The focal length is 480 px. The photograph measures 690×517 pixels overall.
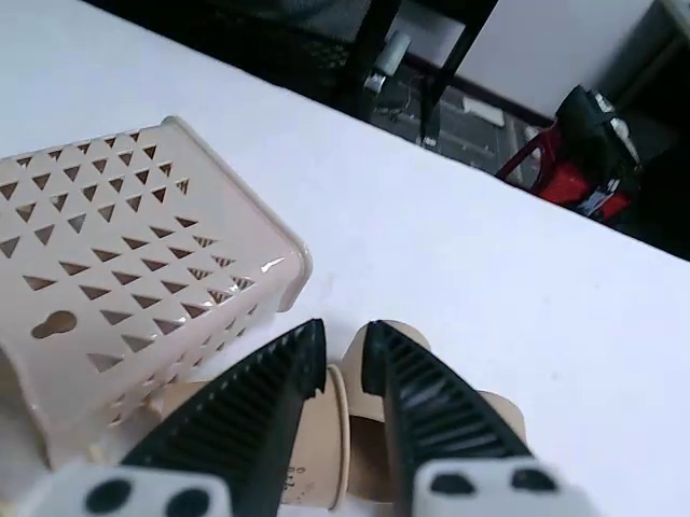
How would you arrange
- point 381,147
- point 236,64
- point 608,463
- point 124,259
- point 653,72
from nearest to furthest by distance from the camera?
point 124,259, point 608,463, point 381,147, point 236,64, point 653,72

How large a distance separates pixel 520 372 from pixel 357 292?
141mm

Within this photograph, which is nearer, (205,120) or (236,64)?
(205,120)

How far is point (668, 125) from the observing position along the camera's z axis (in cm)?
201.6

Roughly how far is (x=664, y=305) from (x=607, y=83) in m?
1.88

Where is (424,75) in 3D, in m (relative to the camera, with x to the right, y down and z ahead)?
(0.291, -0.772, 2.053)

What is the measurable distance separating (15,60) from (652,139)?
2311mm

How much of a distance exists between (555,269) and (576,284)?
23mm

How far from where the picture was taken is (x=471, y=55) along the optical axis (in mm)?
2044

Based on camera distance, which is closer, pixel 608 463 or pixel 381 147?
pixel 608 463

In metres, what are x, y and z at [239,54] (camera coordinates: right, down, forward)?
(-0.187, -0.332, 0.791)

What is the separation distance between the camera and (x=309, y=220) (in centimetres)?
39.3

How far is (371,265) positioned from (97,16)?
35.3cm

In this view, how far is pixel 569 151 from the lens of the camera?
1.31 meters

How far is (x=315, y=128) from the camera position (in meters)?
0.47

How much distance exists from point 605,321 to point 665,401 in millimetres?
80

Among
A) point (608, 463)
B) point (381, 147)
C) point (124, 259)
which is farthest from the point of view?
point (381, 147)

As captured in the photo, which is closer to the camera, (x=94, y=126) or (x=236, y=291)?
(x=236, y=291)

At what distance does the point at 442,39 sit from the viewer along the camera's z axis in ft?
6.43

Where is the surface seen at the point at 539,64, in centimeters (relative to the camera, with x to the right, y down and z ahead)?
(76.7, -81.1, 203.0)

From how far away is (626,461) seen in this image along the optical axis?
1.184 ft

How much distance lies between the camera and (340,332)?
0.34 metres

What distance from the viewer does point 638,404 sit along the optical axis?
40.0 centimetres
